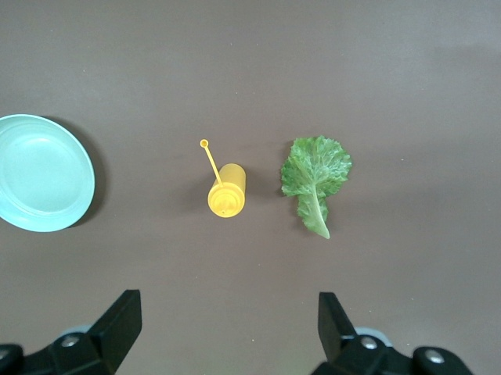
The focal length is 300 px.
Operator: The yellow squeeze bottle right of the gripper? Yes or no?
Robot: no
Operator: The ruffled lettuce leaf right of the gripper? Yes or no?
Robot: yes
Operator: depth of the ruffled lettuce leaf
Robot: around 504 millimetres
Operator: What forward advance puts the fingertips level with the yellow squeeze bottle?
Robot: around 218 millimetres
Operator: How much up or down, in gripper terms, separates the jaws' aim from the ruffled lettuce leaf?
Robot: 34 millimetres up
